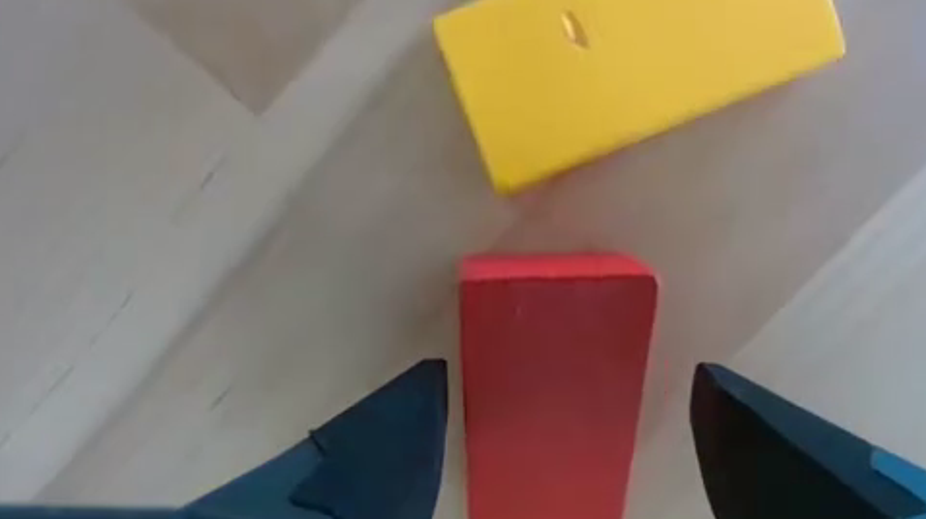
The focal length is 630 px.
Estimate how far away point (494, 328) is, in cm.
9.2
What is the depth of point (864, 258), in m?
0.118
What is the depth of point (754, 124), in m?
0.112
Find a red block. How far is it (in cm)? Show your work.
Location: (555, 397)
Endpoints: (463, 402), (640, 402)
Size in the image = 640 - 463 = 177 px
Actual size ≈ 2.7 cm
Distance = focal length · actual size / size in the image = 630 · 2.7 / 177 = 9.6 cm
